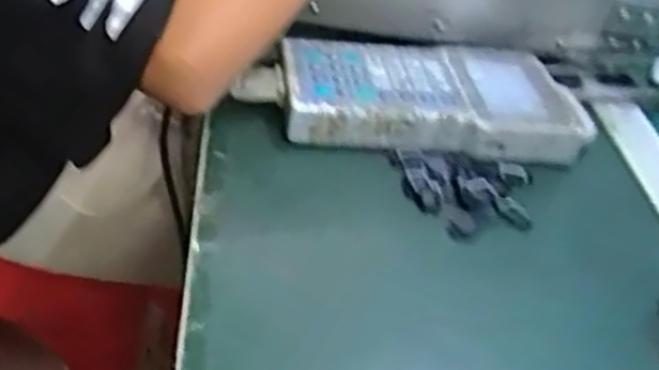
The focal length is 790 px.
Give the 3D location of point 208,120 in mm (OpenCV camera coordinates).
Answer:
(-79, -42, 516)

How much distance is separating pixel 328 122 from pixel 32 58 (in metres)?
0.20

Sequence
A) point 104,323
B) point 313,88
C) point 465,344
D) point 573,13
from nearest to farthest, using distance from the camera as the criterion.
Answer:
point 465,344, point 313,88, point 573,13, point 104,323

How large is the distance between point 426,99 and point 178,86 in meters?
0.17

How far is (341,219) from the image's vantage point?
48.6 cm

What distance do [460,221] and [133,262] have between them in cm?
38.4

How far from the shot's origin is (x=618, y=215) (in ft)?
1.62

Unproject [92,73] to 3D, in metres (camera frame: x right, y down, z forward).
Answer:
(-0.148, -0.070, 0.493)

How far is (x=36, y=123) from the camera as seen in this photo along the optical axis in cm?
57.3

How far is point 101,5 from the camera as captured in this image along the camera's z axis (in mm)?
466

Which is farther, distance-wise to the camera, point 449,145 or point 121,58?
point 449,145

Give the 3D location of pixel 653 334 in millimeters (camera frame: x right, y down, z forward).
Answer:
(178, 82, 439)

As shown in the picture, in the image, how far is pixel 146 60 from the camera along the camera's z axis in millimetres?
474

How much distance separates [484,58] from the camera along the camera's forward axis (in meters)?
0.59

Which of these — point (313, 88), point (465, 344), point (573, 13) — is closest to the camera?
point (465, 344)

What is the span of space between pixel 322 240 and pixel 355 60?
0.14 metres

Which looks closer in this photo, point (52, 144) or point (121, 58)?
point (121, 58)

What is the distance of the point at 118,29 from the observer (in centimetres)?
47.6

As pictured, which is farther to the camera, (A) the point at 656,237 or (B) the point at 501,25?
(B) the point at 501,25

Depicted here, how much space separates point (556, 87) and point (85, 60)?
338 millimetres

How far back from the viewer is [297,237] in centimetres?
48.0

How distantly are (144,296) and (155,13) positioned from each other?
40.5 centimetres

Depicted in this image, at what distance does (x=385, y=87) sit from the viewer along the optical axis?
21.41 inches
